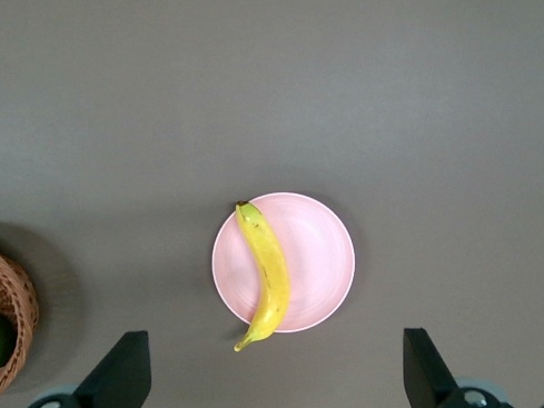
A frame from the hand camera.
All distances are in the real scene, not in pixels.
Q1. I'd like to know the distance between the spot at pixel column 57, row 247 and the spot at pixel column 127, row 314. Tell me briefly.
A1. 0.137 m

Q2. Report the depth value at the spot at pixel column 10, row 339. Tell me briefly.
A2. About 0.607 m from the camera.

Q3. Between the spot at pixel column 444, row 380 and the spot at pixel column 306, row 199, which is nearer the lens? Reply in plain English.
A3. The spot at pixel column 444, row 380, by the look of it.

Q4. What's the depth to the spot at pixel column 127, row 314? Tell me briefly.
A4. 0.645 m from the camera.

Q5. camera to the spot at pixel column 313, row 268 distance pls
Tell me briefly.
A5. That's 0.616 m.

